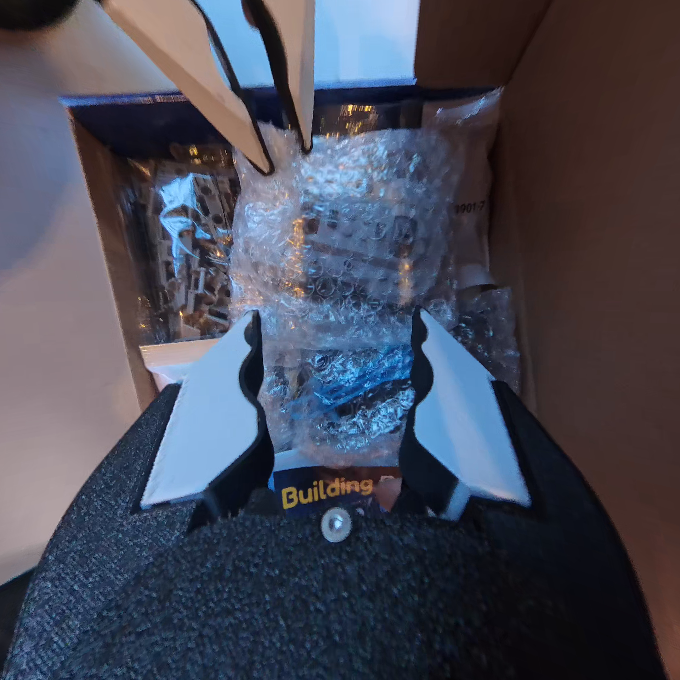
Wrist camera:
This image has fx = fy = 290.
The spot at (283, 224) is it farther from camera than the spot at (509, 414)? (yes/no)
Yes.
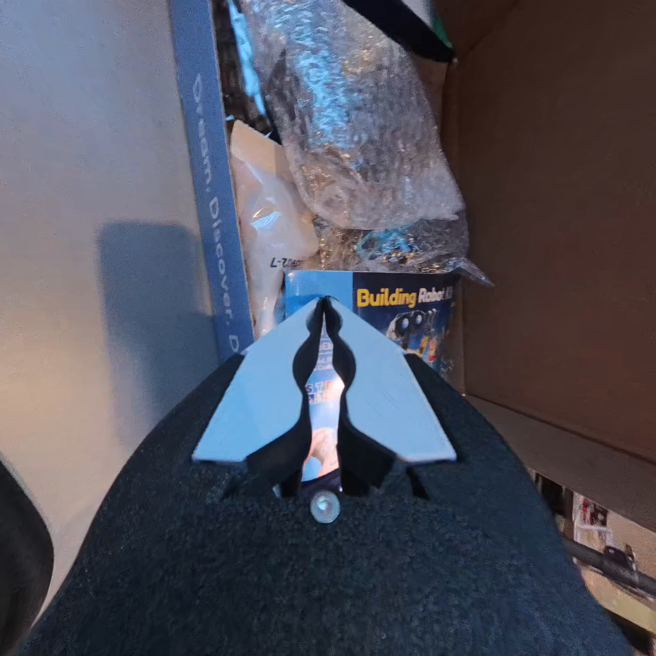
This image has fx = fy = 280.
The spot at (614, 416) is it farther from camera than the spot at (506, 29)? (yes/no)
No.
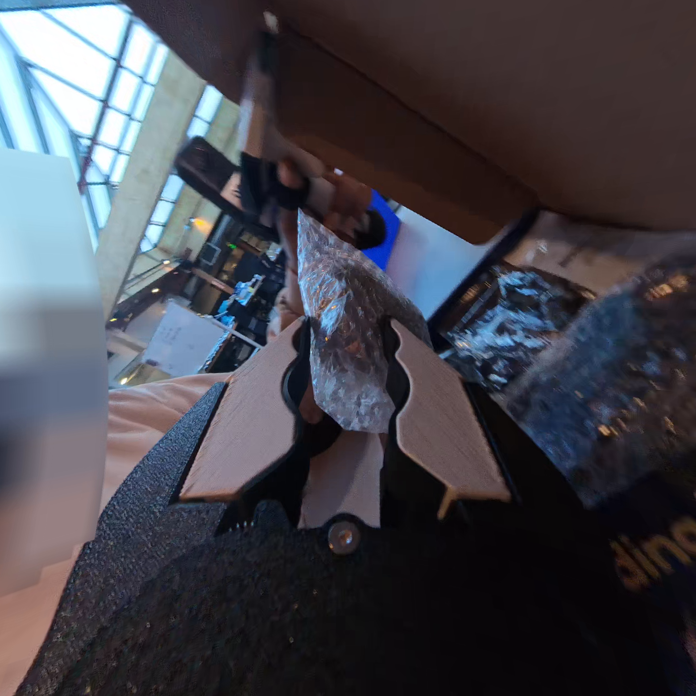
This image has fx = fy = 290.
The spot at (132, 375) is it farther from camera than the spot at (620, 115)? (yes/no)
Yes.
